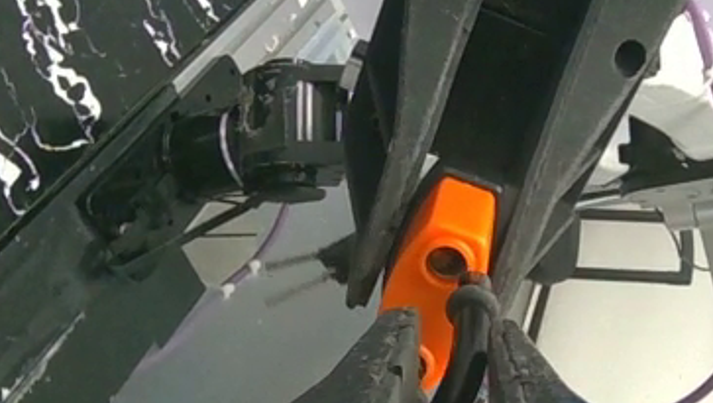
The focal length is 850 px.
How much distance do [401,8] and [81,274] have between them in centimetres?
39.3

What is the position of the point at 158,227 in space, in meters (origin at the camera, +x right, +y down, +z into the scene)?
(-0.132, 0.018, 0.596)

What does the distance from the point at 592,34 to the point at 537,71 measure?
0.03 m

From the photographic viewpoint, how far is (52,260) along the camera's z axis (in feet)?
1.75

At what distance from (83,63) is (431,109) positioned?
42.4cm

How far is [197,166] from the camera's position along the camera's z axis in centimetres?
60.2

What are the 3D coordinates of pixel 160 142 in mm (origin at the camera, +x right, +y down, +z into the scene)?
(-134, -40, 611)

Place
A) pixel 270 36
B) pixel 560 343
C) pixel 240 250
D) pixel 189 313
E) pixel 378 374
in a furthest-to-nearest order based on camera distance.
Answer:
pixel 560 343 → pixel 270 36 → pixel 240 250 → pixel 189 313 → pixel 378 374

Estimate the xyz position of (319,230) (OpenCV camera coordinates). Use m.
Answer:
(-0.031, 0.027, 0.780)

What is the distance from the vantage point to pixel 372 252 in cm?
20.0

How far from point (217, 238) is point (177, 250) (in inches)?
1.77

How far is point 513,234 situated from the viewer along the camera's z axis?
19.9 centimetres

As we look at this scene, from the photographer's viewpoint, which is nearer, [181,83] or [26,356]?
[26,356]

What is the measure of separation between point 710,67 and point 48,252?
397mm

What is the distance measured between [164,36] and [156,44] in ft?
0.04

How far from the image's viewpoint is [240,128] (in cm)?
56.7

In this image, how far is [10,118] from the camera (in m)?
0.52

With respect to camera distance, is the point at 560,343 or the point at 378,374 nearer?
the point at 378,374

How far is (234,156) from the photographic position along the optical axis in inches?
22.63

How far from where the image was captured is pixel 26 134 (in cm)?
53.1

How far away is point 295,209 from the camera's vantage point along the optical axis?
75.1 cm

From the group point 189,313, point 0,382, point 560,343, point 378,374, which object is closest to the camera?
point 378,374

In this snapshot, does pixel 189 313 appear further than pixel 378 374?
Yes
